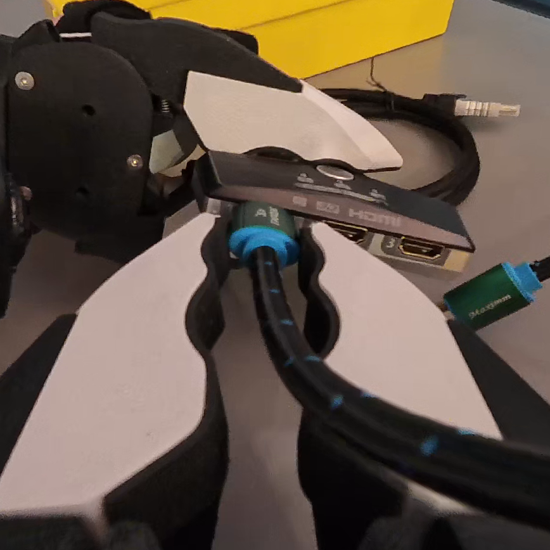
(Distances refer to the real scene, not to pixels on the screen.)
Q: How far would I have to move to get from pixel column 109, row 82 to pixel column 129, row 527 in a straight line?
A: About 0.144 metres
Q: Estimate the camera's range to the dark switch seen at column 357, row 205.
A: About 0.155 metres
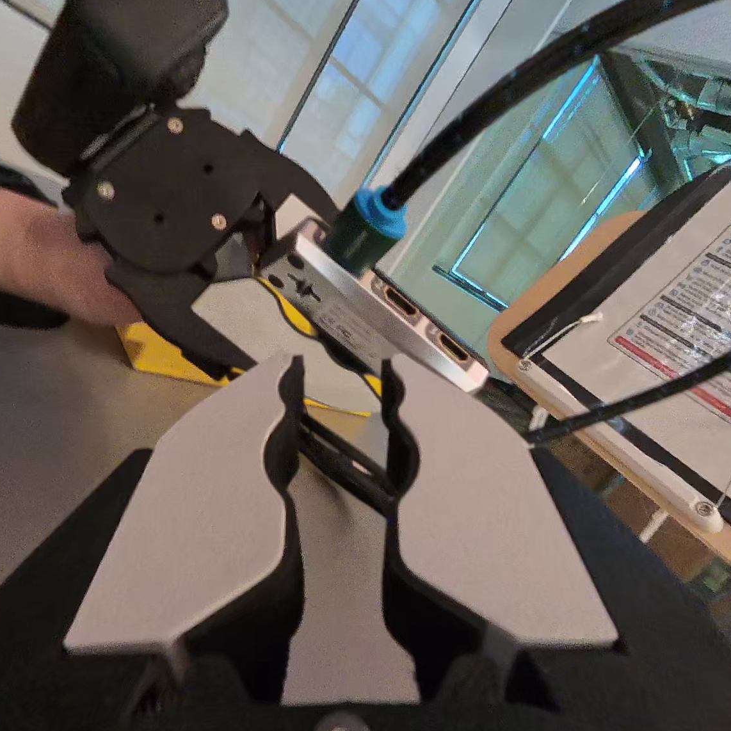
Q: How far would I have to move to get from pixel column 453, row 297 to pixel column 408, row 265 in a straight line?
A: About 1.127 metres
Q: Estimate the camera's range to pixel column 408, row 265.
A: About 3.980 metres
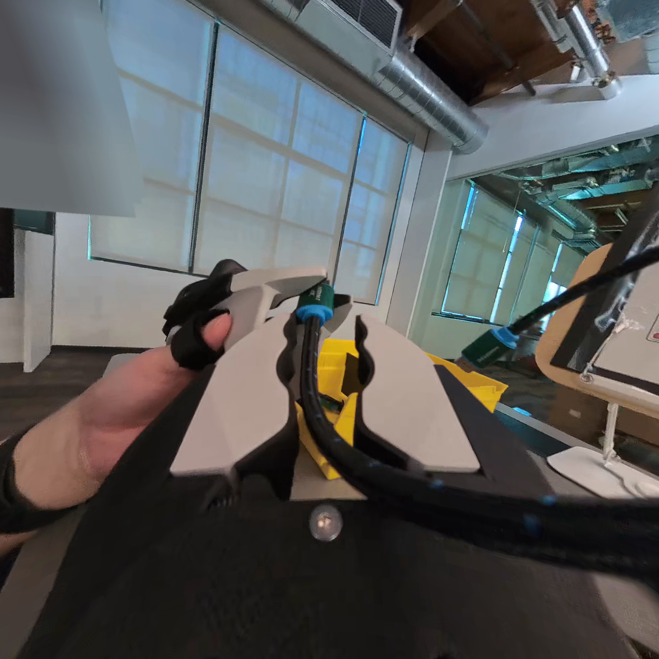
Q: How far would I have to move to get from pixel column 651, row 77 to the blue collar seen at column 314, row 314 in a straight line?
A: About 3.444 metres
Q: Estimate the camera's range to pixel column 156, row 188.
A: About 2.277 metres
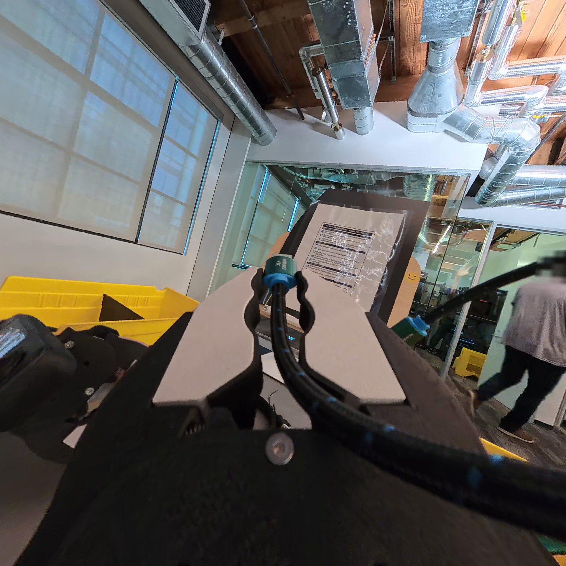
Q: How far would I have to move to get from pixel column 355, row 140 to pixel column 87, row 278 in a straight line?
A: About 3.447 metres
Q: Estimate the camera's range to pixel column 153, row 113.
A: About 2.743 metres
